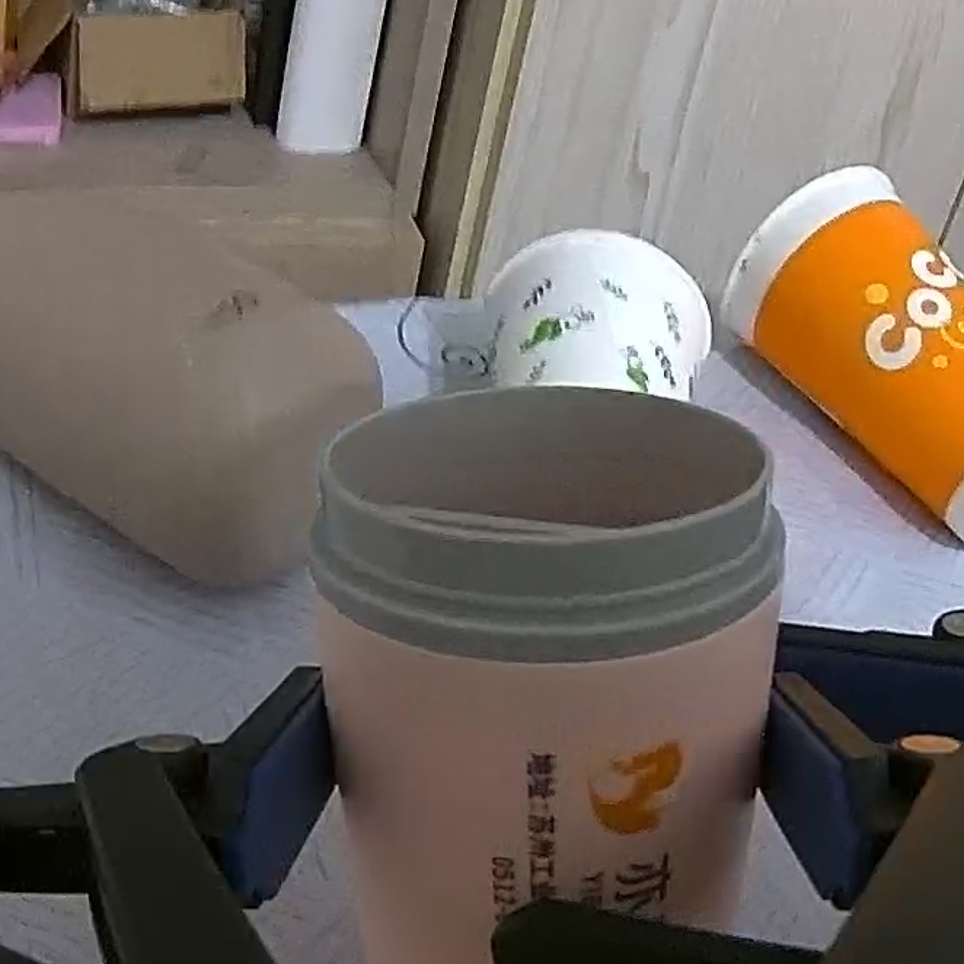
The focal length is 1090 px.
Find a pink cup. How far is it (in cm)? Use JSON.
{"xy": [545, 575], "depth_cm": 10.7}
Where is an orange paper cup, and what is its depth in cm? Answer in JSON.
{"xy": [845, 293], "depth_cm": 37.7}
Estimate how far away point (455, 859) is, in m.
0.12
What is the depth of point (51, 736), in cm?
22.1
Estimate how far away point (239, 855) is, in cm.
9.7
